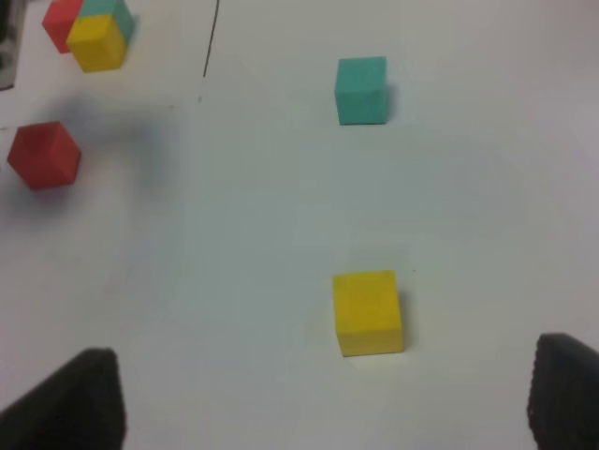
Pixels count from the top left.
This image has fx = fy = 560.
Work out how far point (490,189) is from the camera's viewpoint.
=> 437 mm
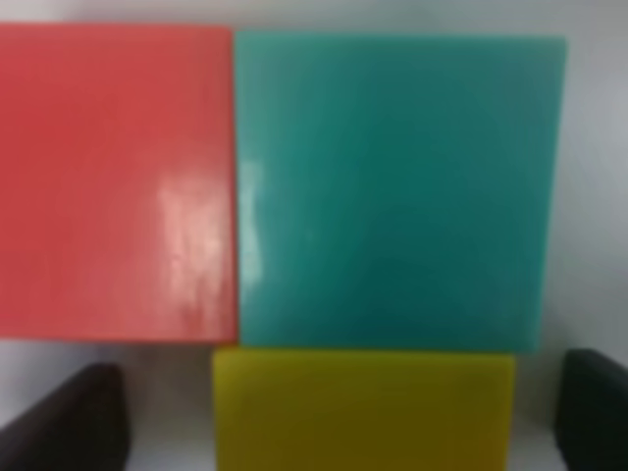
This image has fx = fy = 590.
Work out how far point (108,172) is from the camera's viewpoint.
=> 91 mm
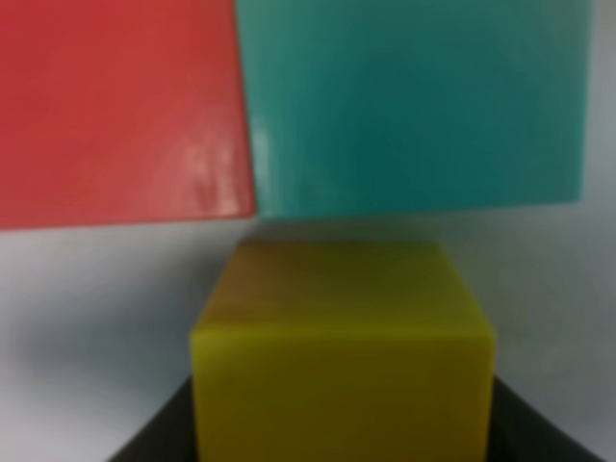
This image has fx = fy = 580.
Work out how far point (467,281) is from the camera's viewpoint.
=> 111 mm
